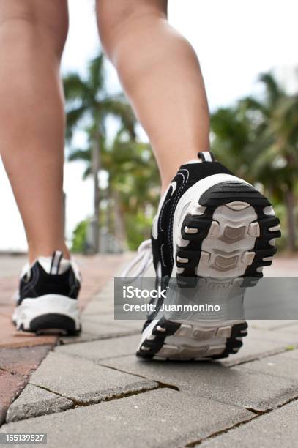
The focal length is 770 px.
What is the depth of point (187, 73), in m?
1.033
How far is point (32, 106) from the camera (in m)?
1.112
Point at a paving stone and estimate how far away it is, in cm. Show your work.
Pixel: (84, 379)
Edge pixels: (34, 372), (154, 386)
Size in the image = √((154 - 34)² + (386 - 372)²) = 121 px
True size ≈ 13.9 cm
Distance from the camera = focal length × true size / size in the image = 770 × 13.9 / 121 = 88.5 cm
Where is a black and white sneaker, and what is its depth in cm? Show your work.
Pixel: (206, 249)
Edge pixels: (181, 358), (225, 168)
Size in the image = √((225 - 181)² + (358 - 168)²) = 195 px
True size ≈ 22.1 cm
Distance from the camera = focal length × true size / size in the image = 770 × 22.1 / 195 = 87.3 cm
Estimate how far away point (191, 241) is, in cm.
84.6
